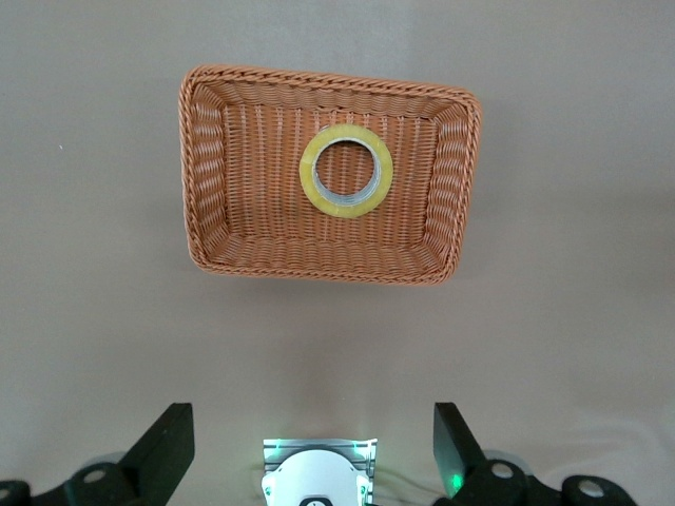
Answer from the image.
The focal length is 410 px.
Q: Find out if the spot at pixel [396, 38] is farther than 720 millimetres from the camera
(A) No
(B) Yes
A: (A) No
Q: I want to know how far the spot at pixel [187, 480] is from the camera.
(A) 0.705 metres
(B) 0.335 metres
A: (A) 0.705 metres
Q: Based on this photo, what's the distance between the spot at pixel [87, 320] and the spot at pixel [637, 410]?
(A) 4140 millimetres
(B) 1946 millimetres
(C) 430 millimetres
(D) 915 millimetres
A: (D) 915 millimetres
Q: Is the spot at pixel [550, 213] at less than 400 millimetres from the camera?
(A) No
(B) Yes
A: (A) No
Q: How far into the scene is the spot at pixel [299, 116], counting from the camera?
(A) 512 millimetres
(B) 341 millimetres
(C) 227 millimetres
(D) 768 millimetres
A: (A) 512 millimetres
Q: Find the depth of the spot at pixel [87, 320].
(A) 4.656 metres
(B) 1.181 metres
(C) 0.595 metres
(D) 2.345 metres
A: (C) 0.595 metres
